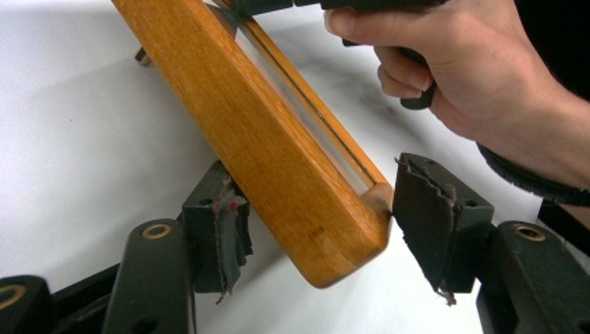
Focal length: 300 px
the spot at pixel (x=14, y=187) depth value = 12.2cm.
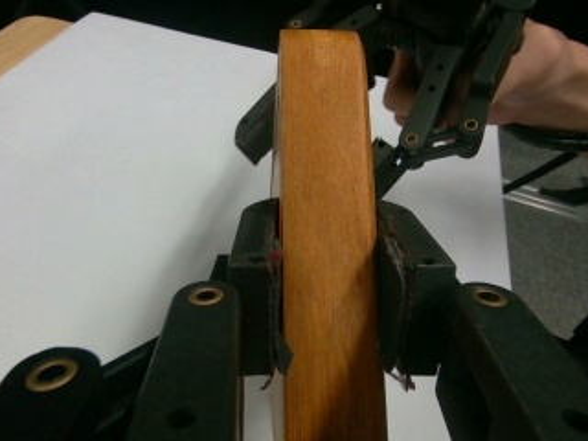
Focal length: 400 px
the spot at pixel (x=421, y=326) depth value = 7.5cm.
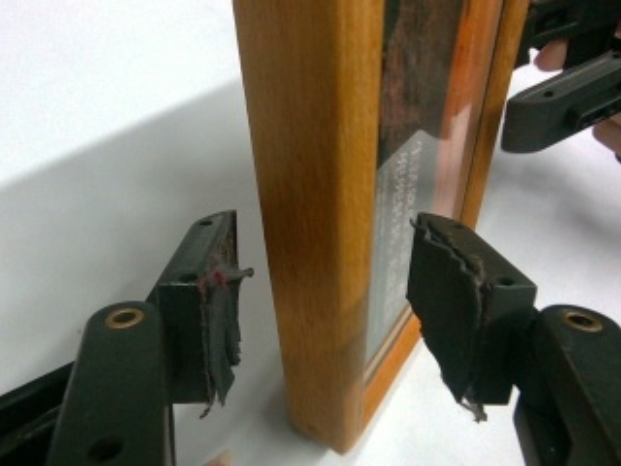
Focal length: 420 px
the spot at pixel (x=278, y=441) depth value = 13.8cm.
